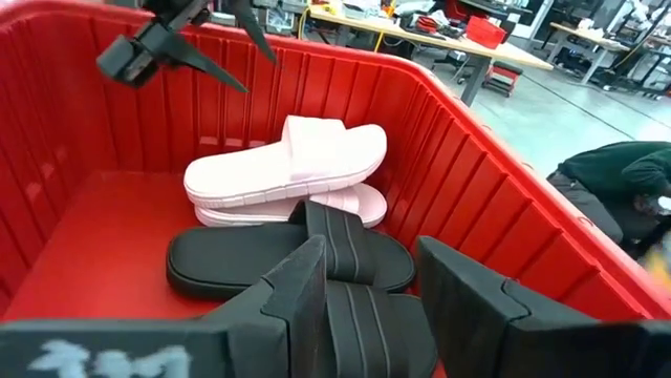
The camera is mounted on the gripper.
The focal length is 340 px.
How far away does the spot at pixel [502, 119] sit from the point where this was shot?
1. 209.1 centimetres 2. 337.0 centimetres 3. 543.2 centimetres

2

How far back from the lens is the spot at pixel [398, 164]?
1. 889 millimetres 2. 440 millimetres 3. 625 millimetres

2

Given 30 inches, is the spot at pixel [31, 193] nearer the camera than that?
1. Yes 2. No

1

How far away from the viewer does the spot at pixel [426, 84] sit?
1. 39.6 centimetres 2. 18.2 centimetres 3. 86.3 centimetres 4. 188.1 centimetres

1

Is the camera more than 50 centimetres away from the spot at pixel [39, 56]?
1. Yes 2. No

2

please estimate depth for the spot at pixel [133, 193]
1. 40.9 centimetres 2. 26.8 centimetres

1

